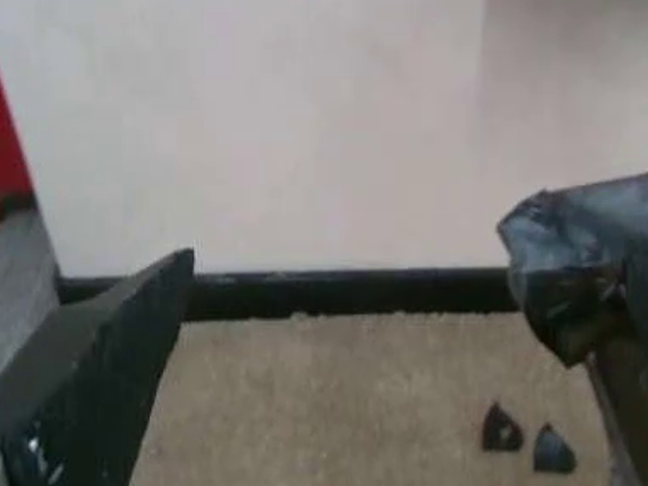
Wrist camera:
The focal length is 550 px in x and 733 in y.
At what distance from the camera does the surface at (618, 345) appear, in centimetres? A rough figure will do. It's roughly 34 centimetres from the lens.
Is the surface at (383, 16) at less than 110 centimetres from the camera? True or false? true
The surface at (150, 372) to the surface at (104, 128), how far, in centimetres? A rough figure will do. Close to 51 centimetres.
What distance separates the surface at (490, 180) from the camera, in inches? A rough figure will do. 24 inches, roughly.
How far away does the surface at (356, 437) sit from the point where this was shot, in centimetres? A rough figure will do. The surface at (356, 437) sits about 58 centimetres away.
